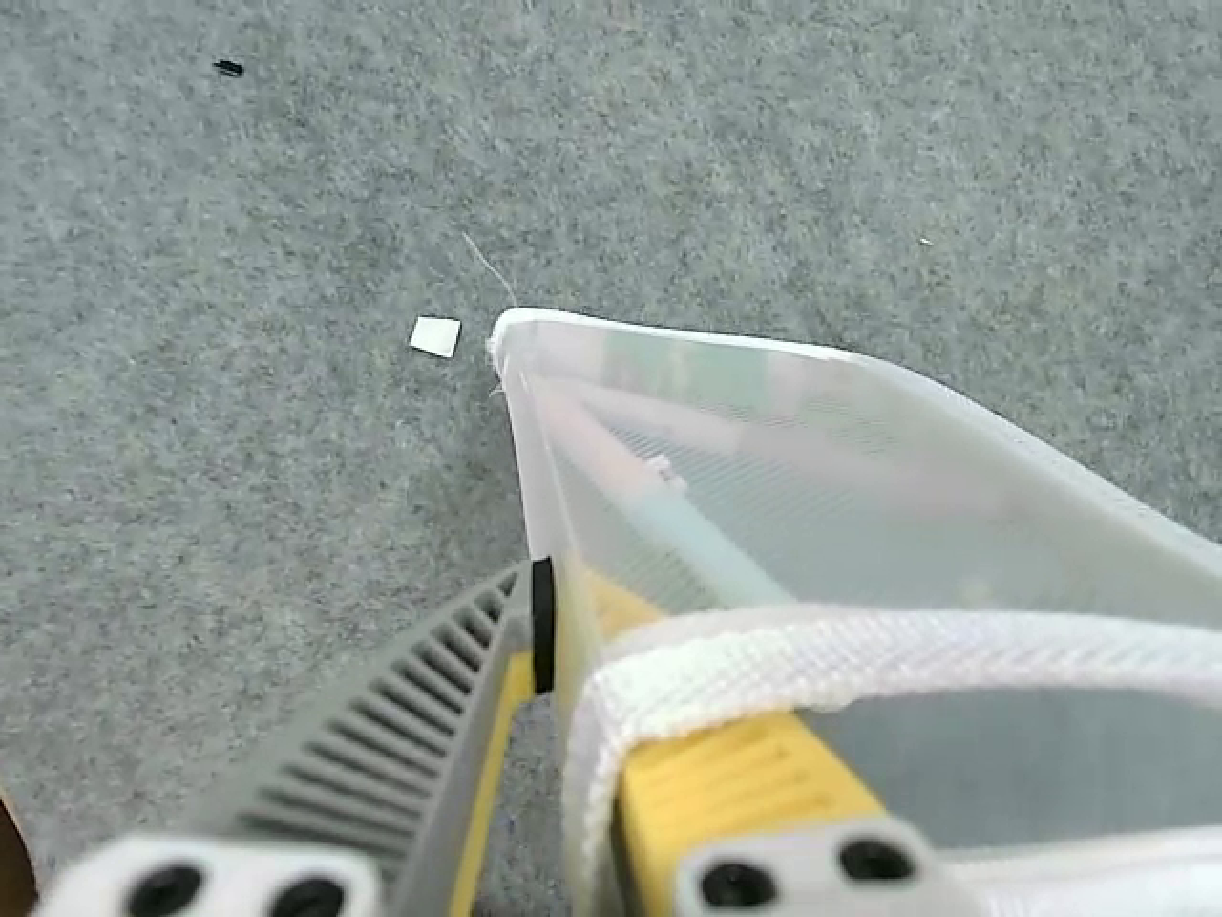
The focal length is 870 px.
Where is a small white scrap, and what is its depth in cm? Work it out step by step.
Pixel: (436, 339)
Endpoints: (413, 330), (459, 341)
Size in pixels = √((459 - 413)² + (341 - 330)²) = 47 px
Physical size ≈ 1.5 cm
Depth = focal length × physical size / size in pixels = 870 × 1.5 / 47 = 27.8 cm
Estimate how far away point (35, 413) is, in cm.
26.2
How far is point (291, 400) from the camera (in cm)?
27.6
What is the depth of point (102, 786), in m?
0.260
